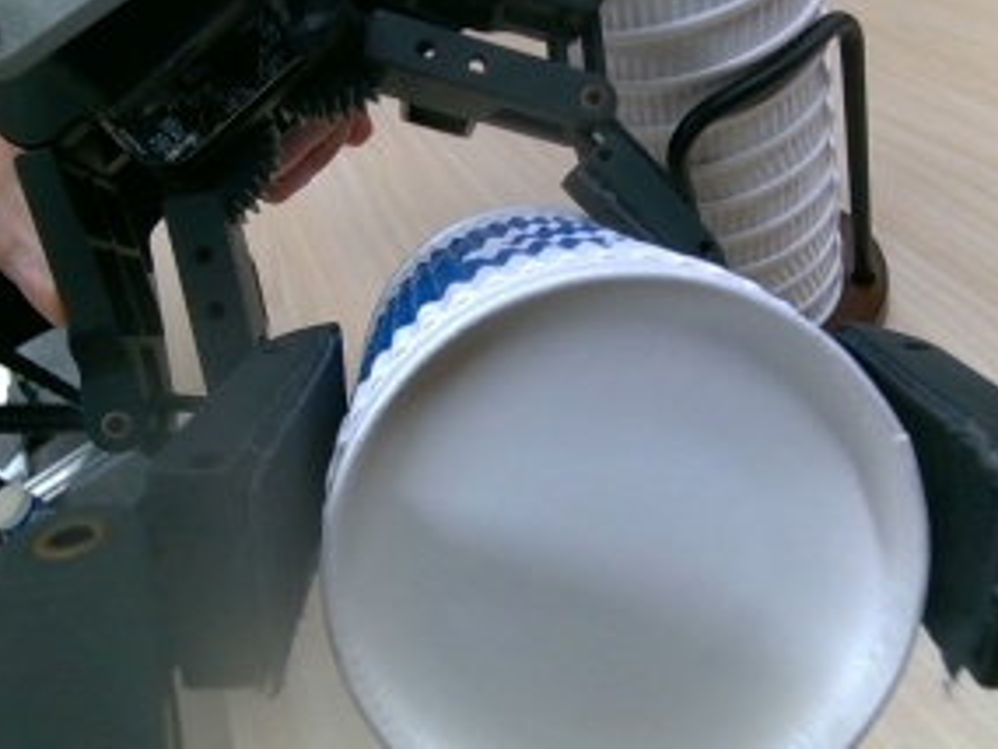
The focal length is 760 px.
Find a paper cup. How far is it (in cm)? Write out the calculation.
Pixel: (625, 533)
Opposite edges: (330, 479), (915, 479)
Size in pixels = 915 − 330 = 585 px
Physical size ≈ 5.4 cm
Depth = focal length × physical size / size in pixels = 760 × 5.4 / 585 = 7.0 cm
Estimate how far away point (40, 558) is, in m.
0.060
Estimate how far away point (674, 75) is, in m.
0.199
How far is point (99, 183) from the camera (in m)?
0.134
